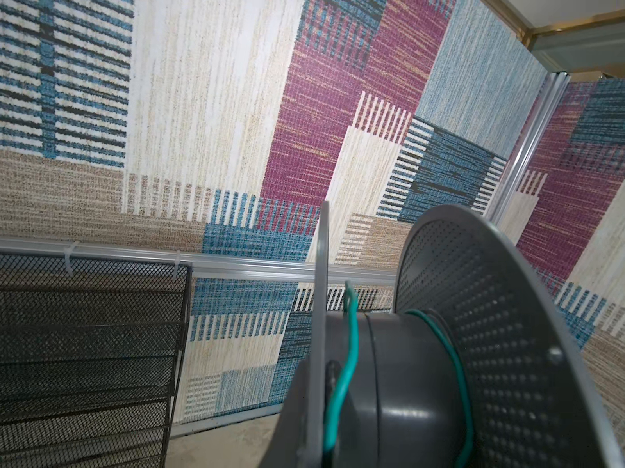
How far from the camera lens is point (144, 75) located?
351mm

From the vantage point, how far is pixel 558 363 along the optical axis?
0.213 feet

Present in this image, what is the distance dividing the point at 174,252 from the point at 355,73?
0.420m

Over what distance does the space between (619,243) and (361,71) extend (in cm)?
64.4

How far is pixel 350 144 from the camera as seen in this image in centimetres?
50.3

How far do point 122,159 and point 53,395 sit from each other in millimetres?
404

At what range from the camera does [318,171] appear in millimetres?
503

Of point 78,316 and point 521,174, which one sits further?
point 521,174

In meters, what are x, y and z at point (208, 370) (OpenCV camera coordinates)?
(-0.229, 0.280, 0.596)

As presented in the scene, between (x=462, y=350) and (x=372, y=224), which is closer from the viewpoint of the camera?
(x=462, y=350)

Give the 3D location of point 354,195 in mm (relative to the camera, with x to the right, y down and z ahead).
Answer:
(91, -78, 559)

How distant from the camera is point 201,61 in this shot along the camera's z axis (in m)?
0.366

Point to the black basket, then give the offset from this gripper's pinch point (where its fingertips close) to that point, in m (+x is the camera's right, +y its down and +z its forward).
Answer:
(61,344), offset (-0.412, 0.121, 0.353)

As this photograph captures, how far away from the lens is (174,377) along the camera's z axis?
52.6 centimetres

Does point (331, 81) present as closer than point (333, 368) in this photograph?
No

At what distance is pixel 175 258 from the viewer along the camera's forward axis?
42.9cm

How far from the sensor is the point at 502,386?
84 millimetres

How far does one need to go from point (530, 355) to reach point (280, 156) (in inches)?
17.26
